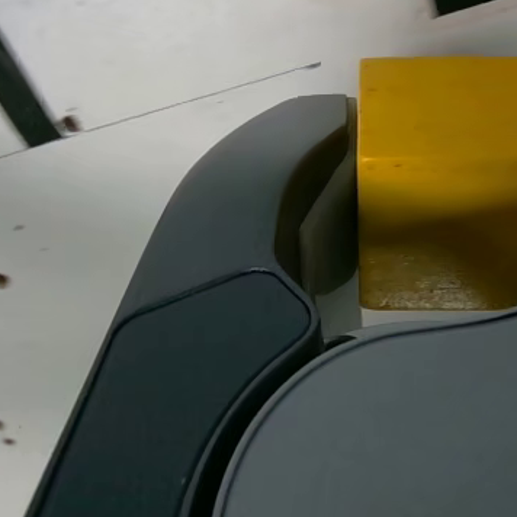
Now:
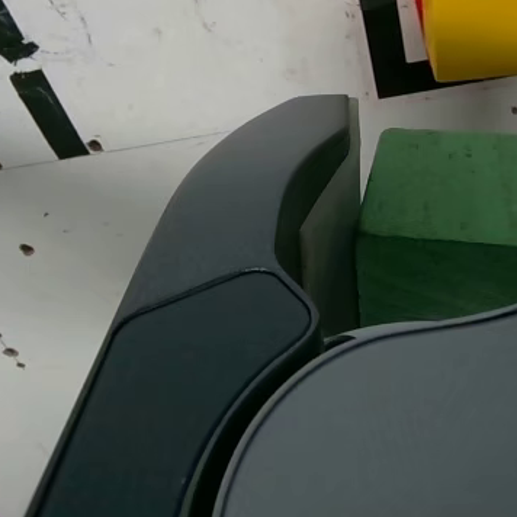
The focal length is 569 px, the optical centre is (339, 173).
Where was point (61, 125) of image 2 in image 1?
[25, 99]
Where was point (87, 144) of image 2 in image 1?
[60, 123]
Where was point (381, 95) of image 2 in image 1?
[441, 10]
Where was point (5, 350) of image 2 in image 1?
out of view
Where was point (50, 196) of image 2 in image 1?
[20, 203]
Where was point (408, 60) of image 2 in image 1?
out of view
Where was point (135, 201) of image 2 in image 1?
[128, 199]
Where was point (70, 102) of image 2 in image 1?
[33, 63]
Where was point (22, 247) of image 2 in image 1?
out of view
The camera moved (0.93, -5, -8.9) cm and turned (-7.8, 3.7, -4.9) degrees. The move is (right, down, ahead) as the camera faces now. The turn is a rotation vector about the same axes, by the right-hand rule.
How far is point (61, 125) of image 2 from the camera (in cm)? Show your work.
Match in image 1: (25, 99)
Lens distortion: small
Without the rotation = (25, 99) rotated by (7.8, -3.7, 4.9) degrees = (-24, -17)
Disparity in y = -17 - 125 = -142 px
Pixels from centre = -17 - 173 = -190 px
Depth = (focal length · move down - pixels from centre · move ahead) / disparity = (569 · (-5) - (-190) · (-8.9)) / (-142) = (-2845 - 1691) / (-142) = -4536 / (-142) = 31.9 cm
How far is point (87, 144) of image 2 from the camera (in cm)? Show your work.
Match in image 1: (60, 123)
Lens distortion: small
Without the rotation = (60, 123) rotated by (7.8, -3.7, 4.9) degrees = (14, 13)
Disparity in y = 13 - 144 = -131 px
Pixels from centre = 13 - 173 = -160 px
Depth = (focal length · move down - pixels from centre · move ahead) / disparity = (569 · (-5) - (-160) · (-8.9)) / (-131) = (-2845 - 1424) / (-131) = -4269 / (-131) = 32.6 cm
